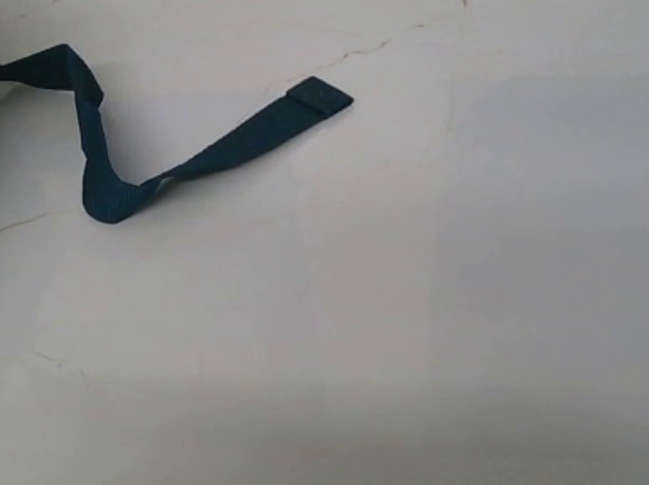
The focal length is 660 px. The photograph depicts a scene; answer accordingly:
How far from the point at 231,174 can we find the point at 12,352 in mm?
101

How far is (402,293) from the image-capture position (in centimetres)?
20.7

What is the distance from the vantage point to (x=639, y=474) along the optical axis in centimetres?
16.5

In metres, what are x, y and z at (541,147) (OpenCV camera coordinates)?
(0.077, -0.034, 0.247)

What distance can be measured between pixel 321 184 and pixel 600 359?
0.109 meters

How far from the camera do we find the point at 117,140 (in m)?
0.271

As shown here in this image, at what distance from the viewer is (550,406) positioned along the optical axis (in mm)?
178

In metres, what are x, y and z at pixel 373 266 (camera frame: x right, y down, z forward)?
(0.015, 0.008, 0.215)

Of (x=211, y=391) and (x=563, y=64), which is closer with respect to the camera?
(x=211, y=391)

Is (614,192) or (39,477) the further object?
(614,192)

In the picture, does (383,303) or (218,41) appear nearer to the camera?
(383,303)

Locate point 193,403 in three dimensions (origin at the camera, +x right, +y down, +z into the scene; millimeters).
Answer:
(-38, 46, 186)

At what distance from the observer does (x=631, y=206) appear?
22.5 centimetres

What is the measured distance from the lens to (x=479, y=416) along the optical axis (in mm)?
178

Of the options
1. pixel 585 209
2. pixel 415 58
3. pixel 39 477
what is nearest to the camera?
pixel 39 477

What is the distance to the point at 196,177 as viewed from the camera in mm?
251

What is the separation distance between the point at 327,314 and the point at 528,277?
62 millimetres

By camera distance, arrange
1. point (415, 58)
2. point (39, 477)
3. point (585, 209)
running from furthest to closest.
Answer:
point (415, 58)
point (585, 209)
point (39, 477)

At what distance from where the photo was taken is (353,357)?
0.192 metres

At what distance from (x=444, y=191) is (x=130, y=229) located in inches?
4.40

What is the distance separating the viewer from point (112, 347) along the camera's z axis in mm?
201

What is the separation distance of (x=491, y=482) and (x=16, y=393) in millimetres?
139

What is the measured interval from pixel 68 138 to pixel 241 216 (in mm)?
95
